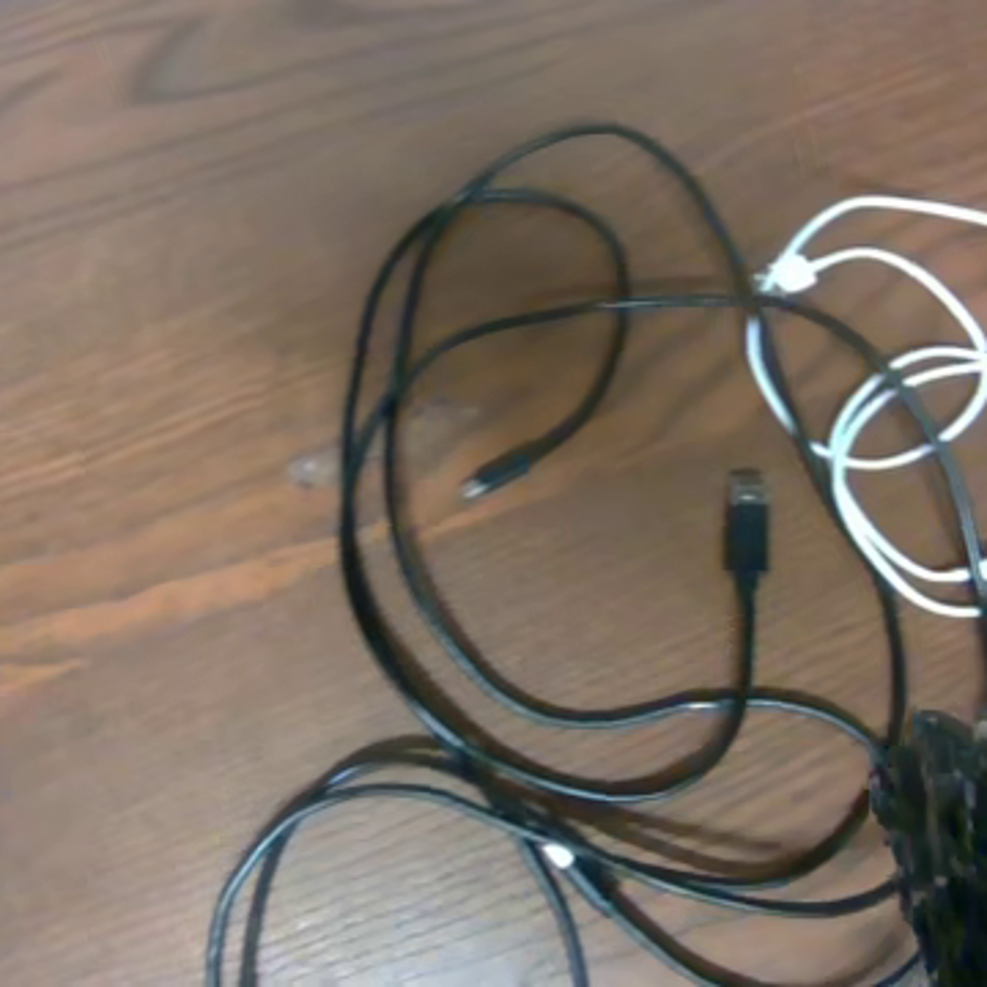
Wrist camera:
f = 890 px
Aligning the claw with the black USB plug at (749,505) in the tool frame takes 0.12 m right and 0.07 m down.
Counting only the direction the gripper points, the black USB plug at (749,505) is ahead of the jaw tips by 0.23 m.
